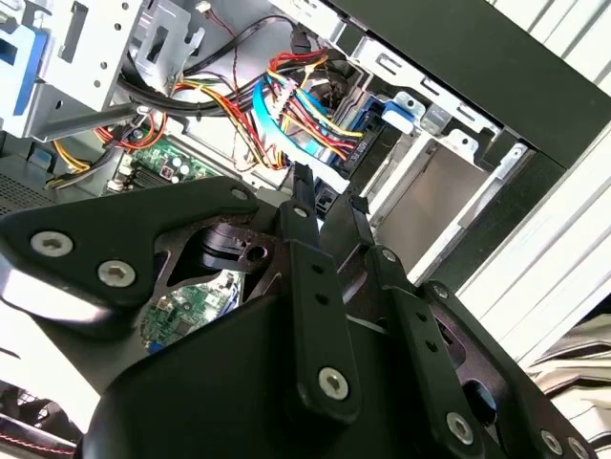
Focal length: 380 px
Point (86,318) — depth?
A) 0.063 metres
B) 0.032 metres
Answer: A) 0.063 metres
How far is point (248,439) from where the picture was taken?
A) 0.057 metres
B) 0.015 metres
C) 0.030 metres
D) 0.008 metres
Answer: A) 0.057 metres
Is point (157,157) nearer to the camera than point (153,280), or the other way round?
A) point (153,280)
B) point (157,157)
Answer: A) point (153,280)
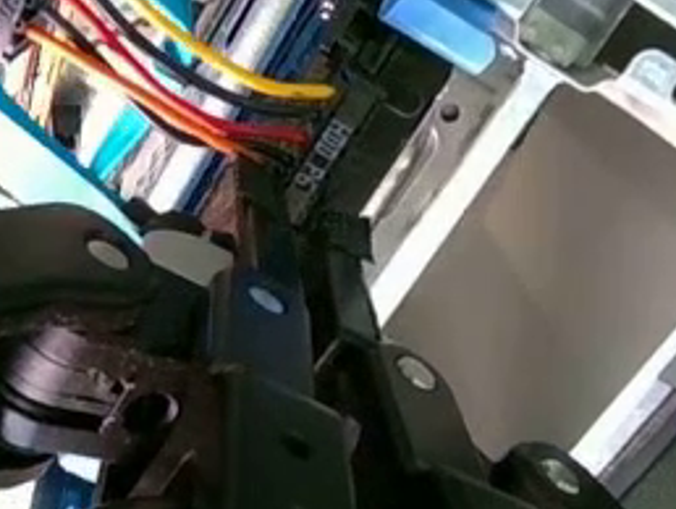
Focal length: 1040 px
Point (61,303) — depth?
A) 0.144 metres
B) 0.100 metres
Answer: B) 0.100 metres
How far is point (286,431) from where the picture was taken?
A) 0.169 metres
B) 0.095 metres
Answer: B) 0.095 metres
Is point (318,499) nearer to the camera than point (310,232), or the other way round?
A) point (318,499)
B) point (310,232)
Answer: A) point (318,499)
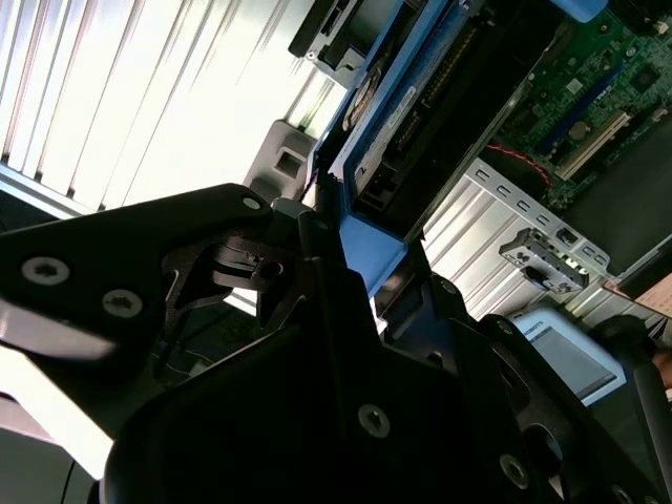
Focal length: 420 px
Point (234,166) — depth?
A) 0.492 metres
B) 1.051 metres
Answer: A) 0.492 metres
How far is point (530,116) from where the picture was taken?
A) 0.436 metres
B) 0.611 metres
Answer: A) 0.436 metres
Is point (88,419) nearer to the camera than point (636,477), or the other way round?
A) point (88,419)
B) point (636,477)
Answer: A) point (88,419)
